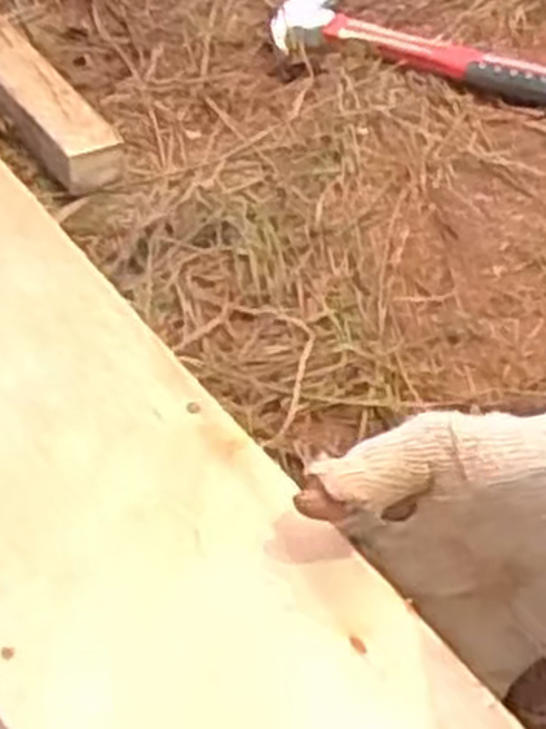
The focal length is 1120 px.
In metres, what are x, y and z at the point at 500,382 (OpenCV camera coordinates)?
(0.118, 0.009, 0.580)

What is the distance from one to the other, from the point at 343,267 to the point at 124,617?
0.776 feet

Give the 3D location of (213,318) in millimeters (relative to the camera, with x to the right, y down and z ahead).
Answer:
(-32, -26, 616)

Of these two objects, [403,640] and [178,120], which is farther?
[178,120]

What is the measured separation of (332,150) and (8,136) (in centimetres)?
19.5

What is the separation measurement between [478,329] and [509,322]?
0.018 meters

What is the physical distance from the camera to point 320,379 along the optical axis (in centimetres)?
58.3

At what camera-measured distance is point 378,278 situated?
617 mm

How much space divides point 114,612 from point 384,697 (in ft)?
0.374

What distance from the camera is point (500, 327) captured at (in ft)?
1.957

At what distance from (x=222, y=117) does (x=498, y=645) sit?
1.234 ft

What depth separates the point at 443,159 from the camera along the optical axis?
665mm

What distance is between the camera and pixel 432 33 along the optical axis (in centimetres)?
74.3

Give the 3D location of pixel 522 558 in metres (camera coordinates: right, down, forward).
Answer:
(0.102, 0.078, 0.460)

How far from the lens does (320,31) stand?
0.713 m

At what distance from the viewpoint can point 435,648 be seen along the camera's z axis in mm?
459

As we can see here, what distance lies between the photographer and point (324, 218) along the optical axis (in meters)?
0.639

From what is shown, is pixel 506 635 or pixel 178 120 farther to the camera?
pixel 178 120

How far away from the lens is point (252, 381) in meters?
0.588

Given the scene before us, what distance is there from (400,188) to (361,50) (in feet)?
0.382
